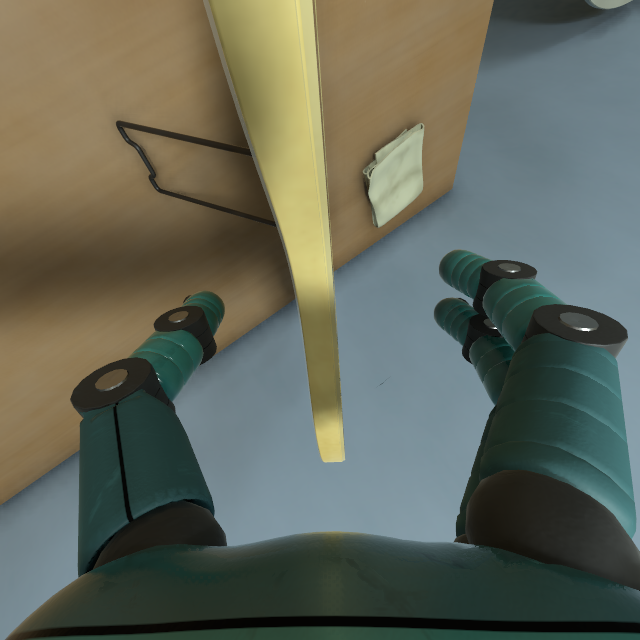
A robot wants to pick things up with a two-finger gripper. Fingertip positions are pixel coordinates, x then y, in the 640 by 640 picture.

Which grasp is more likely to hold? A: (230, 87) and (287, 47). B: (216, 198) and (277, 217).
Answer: B

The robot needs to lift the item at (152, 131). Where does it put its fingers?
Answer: [[192, 111], [248, 233]]

